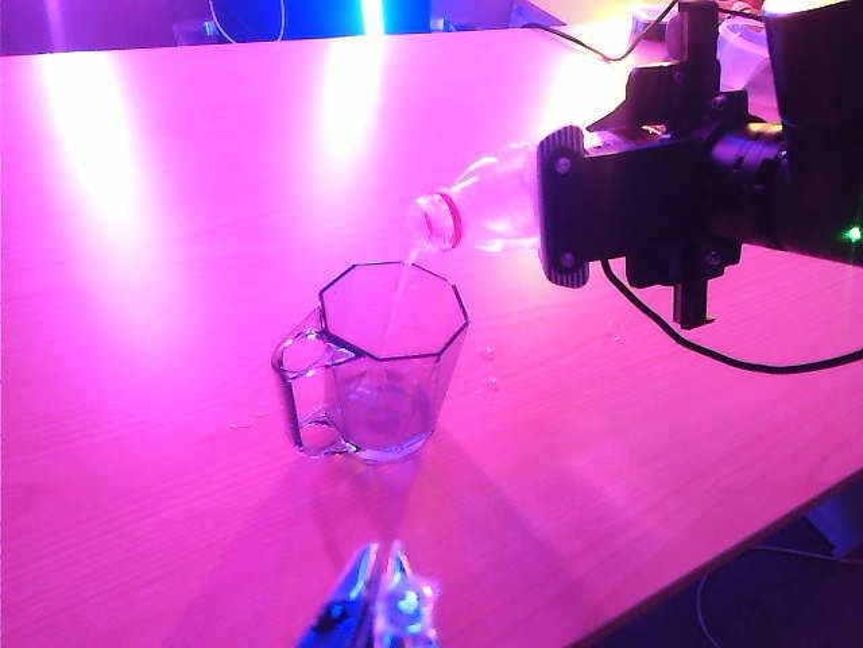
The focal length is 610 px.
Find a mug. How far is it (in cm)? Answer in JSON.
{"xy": [382, 338], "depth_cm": 36.8}
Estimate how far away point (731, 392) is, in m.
0.461
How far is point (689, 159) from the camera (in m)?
0.255
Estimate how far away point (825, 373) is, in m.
0.489
